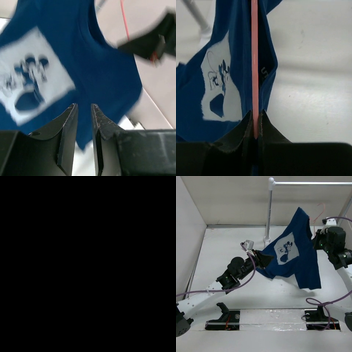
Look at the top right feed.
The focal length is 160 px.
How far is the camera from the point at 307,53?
48.5 centimetres

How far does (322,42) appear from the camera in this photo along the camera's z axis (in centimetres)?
49.0

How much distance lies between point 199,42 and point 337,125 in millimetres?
470

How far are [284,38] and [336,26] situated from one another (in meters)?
0.161

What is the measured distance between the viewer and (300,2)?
1.750 feet

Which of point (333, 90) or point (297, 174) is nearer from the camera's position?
point (297, 174)

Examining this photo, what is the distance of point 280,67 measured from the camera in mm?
482

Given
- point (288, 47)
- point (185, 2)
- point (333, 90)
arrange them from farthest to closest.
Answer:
1. point (288, 47)
2. point (333, 90)
3. point (185, 2)

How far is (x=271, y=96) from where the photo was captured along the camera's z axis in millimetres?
462

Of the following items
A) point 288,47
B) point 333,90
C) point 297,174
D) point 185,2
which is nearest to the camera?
point 297,174

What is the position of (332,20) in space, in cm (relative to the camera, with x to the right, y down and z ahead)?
(21.1, -20.8, 50.5)

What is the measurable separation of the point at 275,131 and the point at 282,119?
1.181 ft

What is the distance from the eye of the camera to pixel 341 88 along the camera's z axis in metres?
0.450

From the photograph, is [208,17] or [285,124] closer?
[285,124]

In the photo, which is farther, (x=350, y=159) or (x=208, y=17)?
(x=208, y=17)

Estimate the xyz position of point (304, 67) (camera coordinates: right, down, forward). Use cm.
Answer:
(11.7, -6.0, 47.6)

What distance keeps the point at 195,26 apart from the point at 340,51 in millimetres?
471

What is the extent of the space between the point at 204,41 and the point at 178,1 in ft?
0.722

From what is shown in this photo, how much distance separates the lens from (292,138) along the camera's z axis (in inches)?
16.89

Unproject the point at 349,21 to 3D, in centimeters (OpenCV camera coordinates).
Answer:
(26.0, -20.4, 50.0)

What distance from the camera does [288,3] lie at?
536mm

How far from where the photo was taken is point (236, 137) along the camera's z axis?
0.271ft

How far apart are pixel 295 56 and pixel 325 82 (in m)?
0.116
